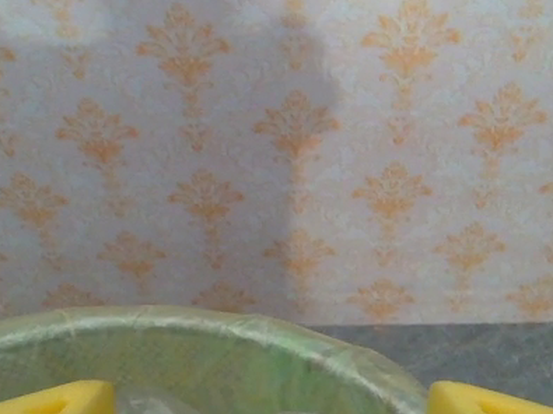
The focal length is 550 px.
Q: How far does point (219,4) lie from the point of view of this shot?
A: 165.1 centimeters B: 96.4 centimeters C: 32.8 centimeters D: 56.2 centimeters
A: C
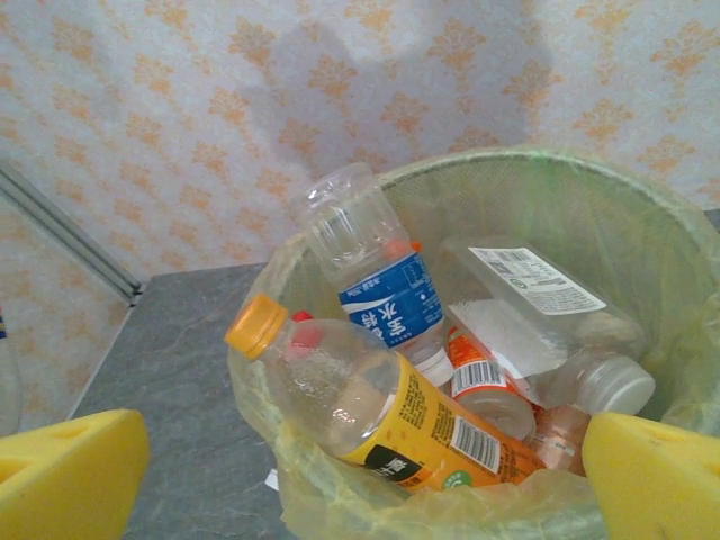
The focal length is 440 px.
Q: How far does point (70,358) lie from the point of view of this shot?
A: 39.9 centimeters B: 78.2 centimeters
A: B
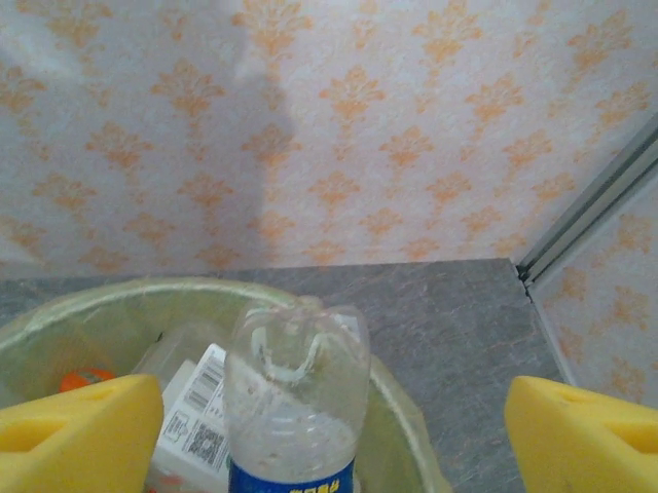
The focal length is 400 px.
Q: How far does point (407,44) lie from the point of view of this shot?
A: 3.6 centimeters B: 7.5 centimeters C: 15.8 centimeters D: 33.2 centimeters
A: D
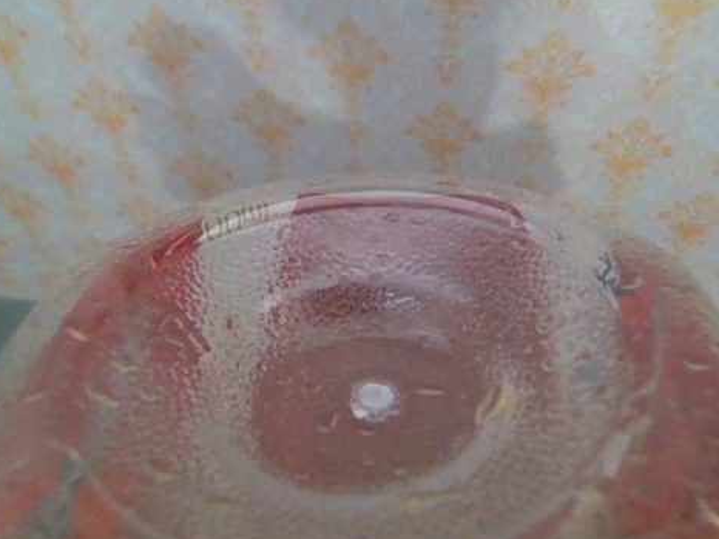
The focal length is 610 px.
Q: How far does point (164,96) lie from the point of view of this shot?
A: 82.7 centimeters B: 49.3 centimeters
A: B
